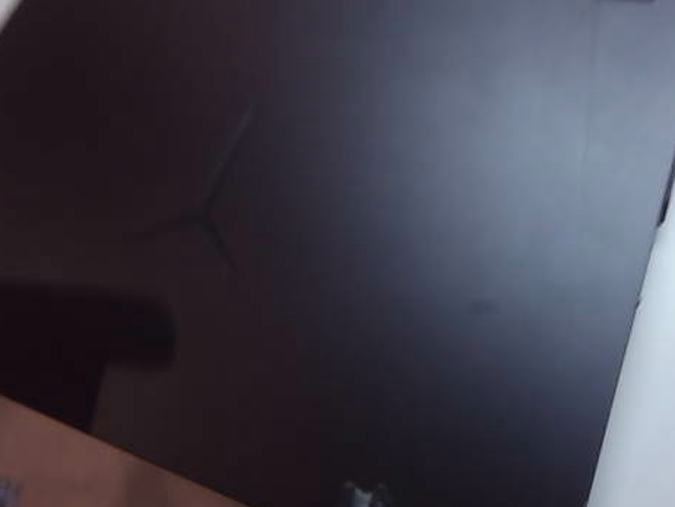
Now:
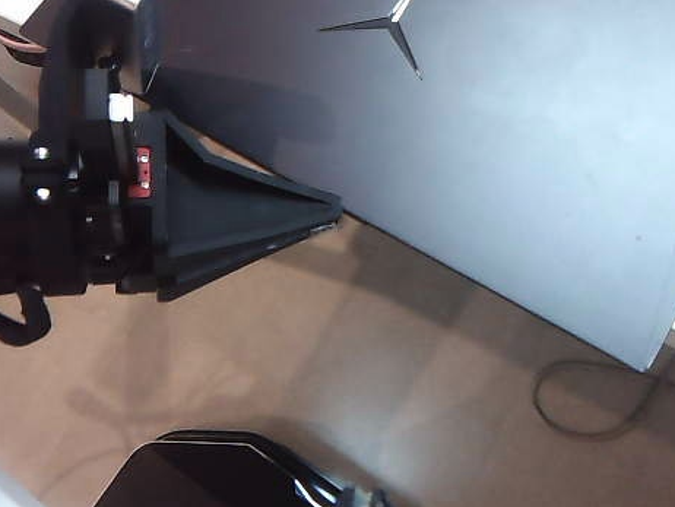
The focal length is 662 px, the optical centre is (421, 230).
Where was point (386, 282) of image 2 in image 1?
hidden
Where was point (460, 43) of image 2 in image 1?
[279, 224]
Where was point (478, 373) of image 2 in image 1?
hidden
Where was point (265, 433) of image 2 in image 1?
out of view
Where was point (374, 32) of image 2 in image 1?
[184, 231]
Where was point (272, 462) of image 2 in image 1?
out of view
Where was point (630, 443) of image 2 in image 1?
out of view
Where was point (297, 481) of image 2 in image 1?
out of view
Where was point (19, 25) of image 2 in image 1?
out of view
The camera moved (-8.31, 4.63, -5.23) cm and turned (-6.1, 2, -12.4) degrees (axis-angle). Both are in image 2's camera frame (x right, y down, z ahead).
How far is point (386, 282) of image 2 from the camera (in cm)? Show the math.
Same point in image 1: hidden, so can't triangulate
Depth ≈ 107.8 cm
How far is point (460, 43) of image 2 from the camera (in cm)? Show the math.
Same point in image 1: (279, 224)
Lens distortion: small
Corrected for the turn = (279, 224) rotated by (6.1, -2, 12.4) degrees = (266, 120)
Parallax in x = 266 - 460 = -194 px
Pixels from centre = 266 - 421 = -155 px
Depth = (focal length · move right - pixels from centre · move ahead) / parallax = (662 · (-8.31) - (-155) · (-5.23)) / (-194) = (-5501.22 - 810.65) / (-194) = -6311.87 / (-194) = 32.5 cm
